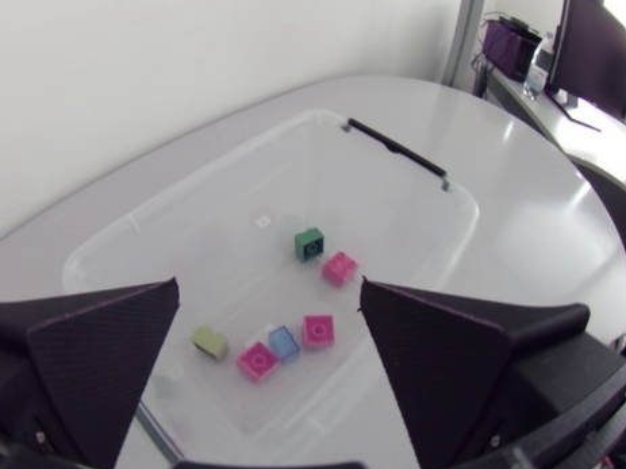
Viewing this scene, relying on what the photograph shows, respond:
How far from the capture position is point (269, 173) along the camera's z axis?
291 mm

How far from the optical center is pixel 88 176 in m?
0.43

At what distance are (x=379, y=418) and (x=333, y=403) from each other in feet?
0.62

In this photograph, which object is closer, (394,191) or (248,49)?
(394,191)

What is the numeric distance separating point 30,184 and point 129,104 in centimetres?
22.7

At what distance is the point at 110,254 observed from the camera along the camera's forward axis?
190 millimetres

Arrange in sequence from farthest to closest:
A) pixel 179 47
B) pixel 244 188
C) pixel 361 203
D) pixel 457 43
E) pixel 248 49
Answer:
pixel 457 43 → pixel 248 49 → pixel 179 47 → pixel 361 203 → pixel 244 188

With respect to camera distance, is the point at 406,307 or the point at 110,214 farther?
the point at 110,214

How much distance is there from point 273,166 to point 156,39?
0.33m

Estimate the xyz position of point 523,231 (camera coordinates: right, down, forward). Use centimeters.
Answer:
(38.3, 0.4, 45.9)

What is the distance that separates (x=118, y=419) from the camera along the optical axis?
0.194 ft

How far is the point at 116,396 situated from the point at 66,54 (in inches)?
18.64

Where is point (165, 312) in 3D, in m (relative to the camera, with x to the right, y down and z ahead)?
(-0.048, 0.027, 0.091)

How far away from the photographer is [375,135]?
0.27 metres

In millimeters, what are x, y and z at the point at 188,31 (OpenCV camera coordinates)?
(-200, -342, 402)

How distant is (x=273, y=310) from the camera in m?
0.35

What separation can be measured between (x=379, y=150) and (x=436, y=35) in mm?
1172

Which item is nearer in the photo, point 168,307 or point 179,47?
point 168,307

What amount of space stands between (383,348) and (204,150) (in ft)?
1.64

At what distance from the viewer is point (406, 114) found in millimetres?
647

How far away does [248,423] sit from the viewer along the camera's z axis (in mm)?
265

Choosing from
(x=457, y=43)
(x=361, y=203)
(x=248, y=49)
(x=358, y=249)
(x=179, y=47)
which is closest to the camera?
(x=361, y=203)

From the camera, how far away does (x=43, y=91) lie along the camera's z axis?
0.28 meters
